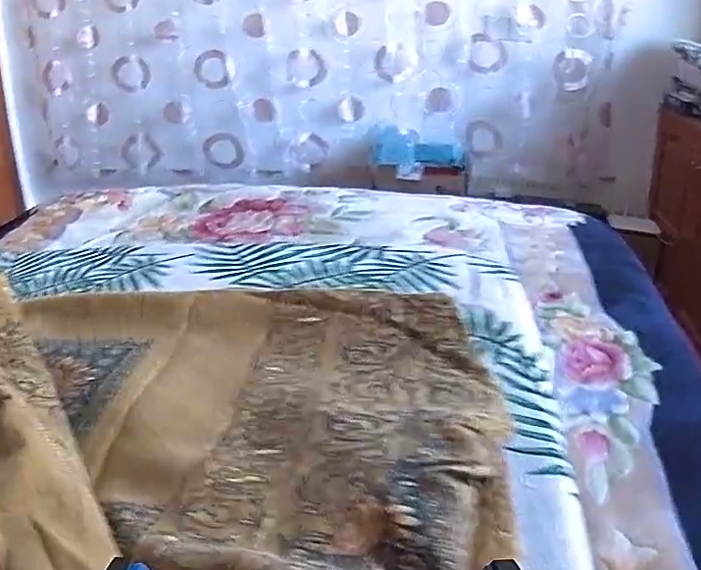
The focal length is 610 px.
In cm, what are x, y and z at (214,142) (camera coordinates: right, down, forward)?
(-47.2, -52.0, 211.2)

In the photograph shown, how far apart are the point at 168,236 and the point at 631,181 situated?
60.62 inches

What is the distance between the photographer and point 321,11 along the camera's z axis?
1891 mm

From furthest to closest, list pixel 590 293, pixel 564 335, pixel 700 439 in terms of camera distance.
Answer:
pixel 590 293
pixel 564 335
pixel 700 439

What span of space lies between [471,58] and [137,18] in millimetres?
1134

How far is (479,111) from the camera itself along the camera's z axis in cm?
195.6

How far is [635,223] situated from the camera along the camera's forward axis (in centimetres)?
192.5

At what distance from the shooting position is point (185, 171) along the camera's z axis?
85.29 inches

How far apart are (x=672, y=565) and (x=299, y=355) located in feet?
1.492

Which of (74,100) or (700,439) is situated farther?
(74,100)

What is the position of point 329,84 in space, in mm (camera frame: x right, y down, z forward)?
(-61, -682, 1995)

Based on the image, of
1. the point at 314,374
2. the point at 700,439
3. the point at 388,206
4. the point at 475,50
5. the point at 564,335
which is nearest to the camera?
the point at 314,374

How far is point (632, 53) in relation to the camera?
5.815 feet

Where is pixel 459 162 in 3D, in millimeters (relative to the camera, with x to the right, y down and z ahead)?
(346, -401, 1921)

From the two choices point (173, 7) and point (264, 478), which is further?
point (173, 7)

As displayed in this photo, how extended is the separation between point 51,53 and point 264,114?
864 mm

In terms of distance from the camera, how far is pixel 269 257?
476 millimetres

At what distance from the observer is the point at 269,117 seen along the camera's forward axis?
6.761 ft

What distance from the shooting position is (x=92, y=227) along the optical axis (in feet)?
4.291

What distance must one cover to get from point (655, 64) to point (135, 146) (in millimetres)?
1834

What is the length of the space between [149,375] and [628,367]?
2.445ft

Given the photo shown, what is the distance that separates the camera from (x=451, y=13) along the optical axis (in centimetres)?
184.1
